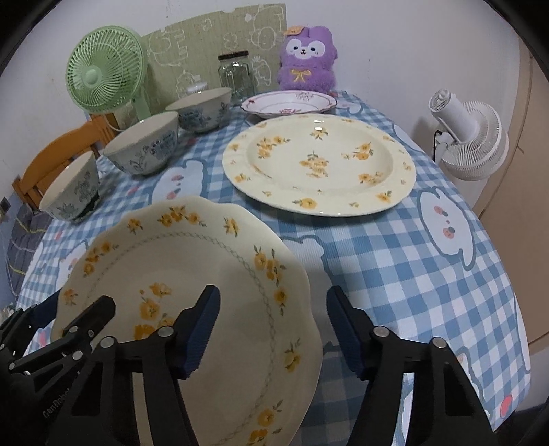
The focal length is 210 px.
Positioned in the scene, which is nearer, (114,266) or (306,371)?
(306,371)

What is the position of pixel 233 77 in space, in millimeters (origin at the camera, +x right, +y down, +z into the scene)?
(-87, -348, 362)

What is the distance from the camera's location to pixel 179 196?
223 mm

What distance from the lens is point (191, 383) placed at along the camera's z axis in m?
0.10

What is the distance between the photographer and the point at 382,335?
7.0cm

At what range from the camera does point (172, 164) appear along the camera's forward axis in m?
0.28

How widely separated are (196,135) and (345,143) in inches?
10.22

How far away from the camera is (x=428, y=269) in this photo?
0.14 metres

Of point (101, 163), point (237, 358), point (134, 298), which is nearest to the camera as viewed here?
point (237, 358)

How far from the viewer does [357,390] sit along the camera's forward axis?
0.09 m

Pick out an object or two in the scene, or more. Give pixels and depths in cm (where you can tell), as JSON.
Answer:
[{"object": "white fan", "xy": [466, 144]}, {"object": "round yellow-flower plate", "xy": [318, 164], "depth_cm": 22.6}, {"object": "blue checked tablecloth", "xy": [394, 257], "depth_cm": 14.8}, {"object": "small pink-patterned plate", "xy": [288, 101], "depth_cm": 38.2}]

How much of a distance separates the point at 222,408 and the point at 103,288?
5.54 inches

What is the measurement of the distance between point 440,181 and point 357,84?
0.44 m

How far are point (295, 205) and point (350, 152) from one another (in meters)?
0.14

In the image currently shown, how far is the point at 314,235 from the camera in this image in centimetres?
17.0

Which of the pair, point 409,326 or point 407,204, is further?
point 407,204

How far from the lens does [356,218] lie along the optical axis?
0.18 metres

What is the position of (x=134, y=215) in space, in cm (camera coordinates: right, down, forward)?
(-12.4, -1.8, 16.0)
